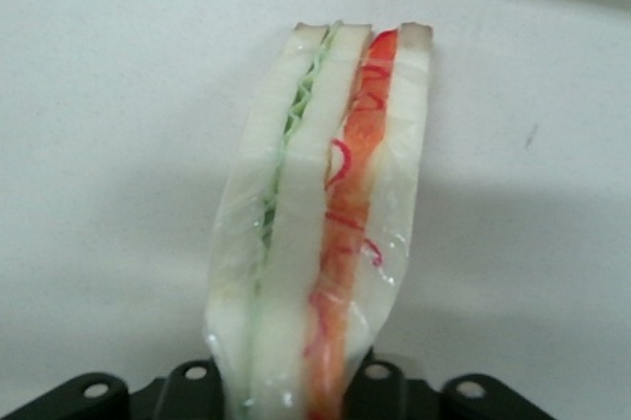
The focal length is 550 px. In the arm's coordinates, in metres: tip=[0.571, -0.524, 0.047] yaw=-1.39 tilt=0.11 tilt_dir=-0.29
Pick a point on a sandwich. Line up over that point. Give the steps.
Sandwich: pixel (322, 231)
Going straight down, the gripper lands at: (306, 329)
Offset right in the image ≈ 0.005 m
Offset up in the image ≈ 0.037 m
Image right, in the arm's axes = (cos(yaw), sin(yaw)) = (cos(-1.39), sin(-1.39)) = (0.180, -0.984)
Image up, in the arm's axes = (-sin(yaw), cos(yaw)) = (0.984, 0.180)
Move = offset right × image right + offset up × image up = 0.005 × (0.180, -0.984) + 0.037 × (0.984, 0.180) = (0.037, 0.002) m
Target = tip + move = (0.571, -0.524) + (0.037, 0.002) = (0.608, -0.522) m
Length of the move = √(0.037² + 0.002²) = 0.037 m
Lined up before the move (within 0.02 m)? 0.037 ≥ 0.02, so no
